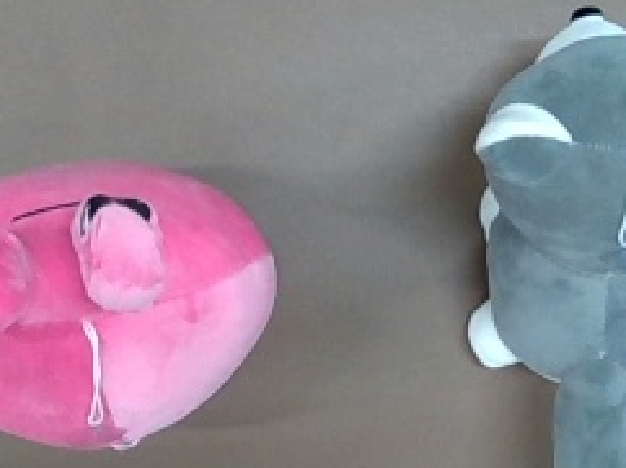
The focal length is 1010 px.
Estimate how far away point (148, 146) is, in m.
0.589
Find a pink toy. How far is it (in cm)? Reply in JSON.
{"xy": [81, 303], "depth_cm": 44.4}
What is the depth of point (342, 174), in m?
0.593
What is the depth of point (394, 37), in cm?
58.7
